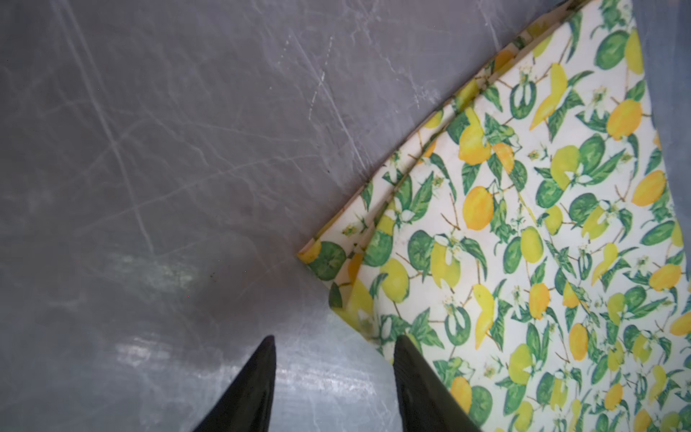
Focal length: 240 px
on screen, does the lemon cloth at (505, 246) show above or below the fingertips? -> In the shot, the lemon cloth at (505, 246) is above the fingertips.
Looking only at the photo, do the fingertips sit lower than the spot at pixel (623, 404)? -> No.
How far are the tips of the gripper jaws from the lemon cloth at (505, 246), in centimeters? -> Straight-line range from the fingertips to the lemon cloth: 12.0 centimetres.
